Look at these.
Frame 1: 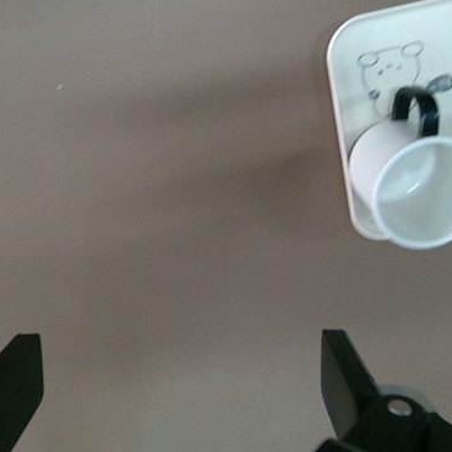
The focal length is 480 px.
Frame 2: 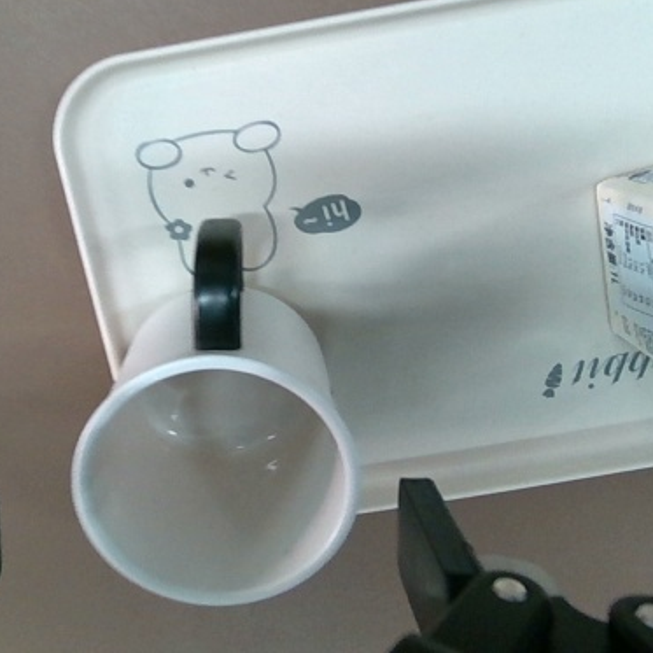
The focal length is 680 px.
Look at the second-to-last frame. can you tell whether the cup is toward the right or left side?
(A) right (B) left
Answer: A
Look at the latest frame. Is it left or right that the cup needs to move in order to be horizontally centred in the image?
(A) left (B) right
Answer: B
